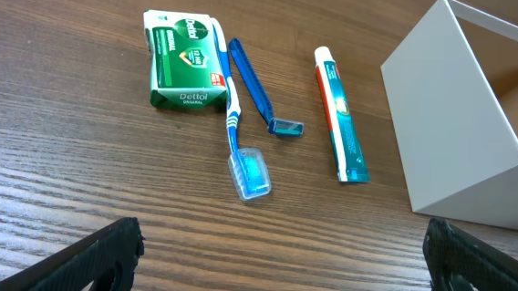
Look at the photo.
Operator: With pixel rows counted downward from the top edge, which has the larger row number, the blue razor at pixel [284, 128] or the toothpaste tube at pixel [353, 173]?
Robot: the toothpaste tube
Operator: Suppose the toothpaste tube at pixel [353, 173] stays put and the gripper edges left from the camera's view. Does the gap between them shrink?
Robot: no
